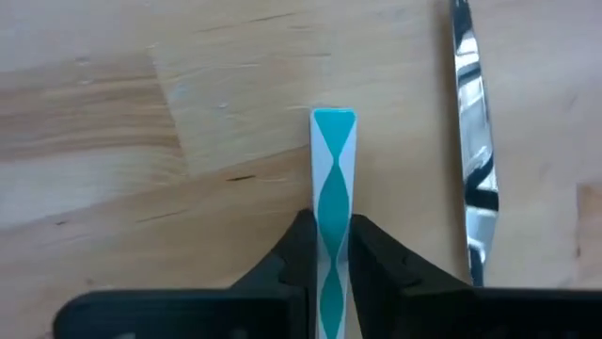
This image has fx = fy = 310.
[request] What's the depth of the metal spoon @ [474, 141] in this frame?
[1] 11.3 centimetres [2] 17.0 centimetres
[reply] 1
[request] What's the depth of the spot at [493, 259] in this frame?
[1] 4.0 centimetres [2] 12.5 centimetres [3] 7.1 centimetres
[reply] 2
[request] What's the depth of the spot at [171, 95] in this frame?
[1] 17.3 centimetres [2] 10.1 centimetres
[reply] 2
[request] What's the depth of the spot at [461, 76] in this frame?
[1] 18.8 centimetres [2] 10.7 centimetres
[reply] 2
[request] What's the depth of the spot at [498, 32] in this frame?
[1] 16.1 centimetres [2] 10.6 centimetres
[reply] 2
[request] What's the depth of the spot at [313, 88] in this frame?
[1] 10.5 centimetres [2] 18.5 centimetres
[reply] 1
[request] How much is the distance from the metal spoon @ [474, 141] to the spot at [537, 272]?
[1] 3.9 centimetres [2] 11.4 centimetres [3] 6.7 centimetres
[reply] 3
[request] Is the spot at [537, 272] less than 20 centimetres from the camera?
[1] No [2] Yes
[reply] 2
